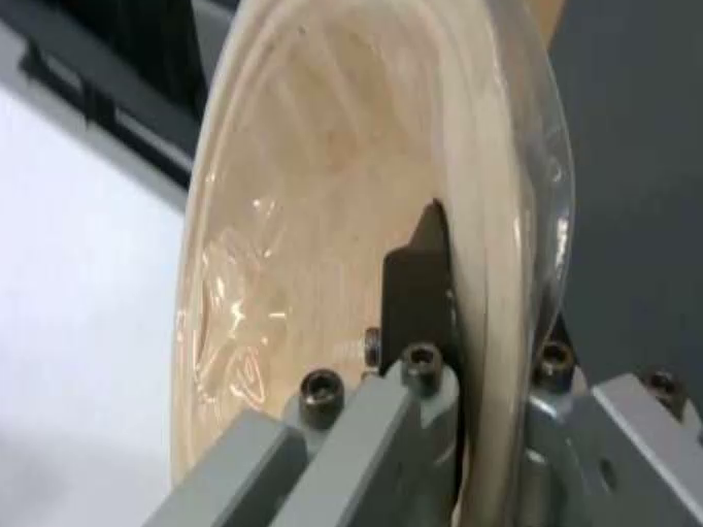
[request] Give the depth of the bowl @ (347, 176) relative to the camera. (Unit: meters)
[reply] Its depth is about 0.180 meters.
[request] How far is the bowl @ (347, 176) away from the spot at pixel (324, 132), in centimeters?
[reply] It comes to 1.4 centimeters.
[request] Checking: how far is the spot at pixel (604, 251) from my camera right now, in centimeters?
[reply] Estimated at 25.9 centimeters.
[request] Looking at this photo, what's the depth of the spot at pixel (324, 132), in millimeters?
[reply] Looks like 178 millimeters.
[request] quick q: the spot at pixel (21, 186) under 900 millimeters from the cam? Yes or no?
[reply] yes
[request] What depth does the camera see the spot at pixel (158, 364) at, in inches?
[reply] It's 24.9 inches away.
